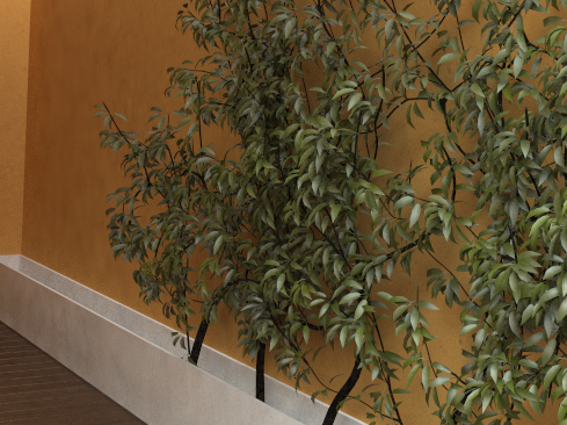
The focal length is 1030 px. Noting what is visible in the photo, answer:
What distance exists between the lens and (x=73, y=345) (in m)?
5.84

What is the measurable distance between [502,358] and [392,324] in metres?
1.01

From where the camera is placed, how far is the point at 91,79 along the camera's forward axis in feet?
20.5

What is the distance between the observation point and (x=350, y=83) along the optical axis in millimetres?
3388

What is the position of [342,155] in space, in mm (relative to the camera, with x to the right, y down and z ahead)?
(200, -197, 3530)

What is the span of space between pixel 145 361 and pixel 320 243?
178 cm

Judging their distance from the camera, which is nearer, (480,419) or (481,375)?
(480,419)

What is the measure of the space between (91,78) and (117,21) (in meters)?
0.50

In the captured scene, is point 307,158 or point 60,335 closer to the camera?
point 307,158

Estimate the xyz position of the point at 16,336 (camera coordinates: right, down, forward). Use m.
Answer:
(-1.72, 0.80, 6.57)

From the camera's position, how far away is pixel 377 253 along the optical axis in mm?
3920

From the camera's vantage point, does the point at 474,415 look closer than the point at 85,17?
Yes

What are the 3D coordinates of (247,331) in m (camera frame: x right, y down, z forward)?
(-0.16, 0.51, 4.50)

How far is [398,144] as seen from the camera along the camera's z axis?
150 inches

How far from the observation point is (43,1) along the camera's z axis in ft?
22.8

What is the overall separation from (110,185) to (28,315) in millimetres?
1130

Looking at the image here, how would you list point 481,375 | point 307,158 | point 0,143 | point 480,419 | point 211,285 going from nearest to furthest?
point 480,419 < point 481,375 < point 307,158 < point 211,285 < point 0,143

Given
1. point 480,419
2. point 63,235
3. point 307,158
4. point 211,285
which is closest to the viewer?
point 480,419

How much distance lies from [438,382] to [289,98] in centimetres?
108

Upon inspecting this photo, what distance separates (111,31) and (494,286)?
3.59 m

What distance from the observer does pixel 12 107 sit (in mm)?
7190

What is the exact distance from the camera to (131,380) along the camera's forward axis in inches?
204

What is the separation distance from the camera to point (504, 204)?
3.10 m
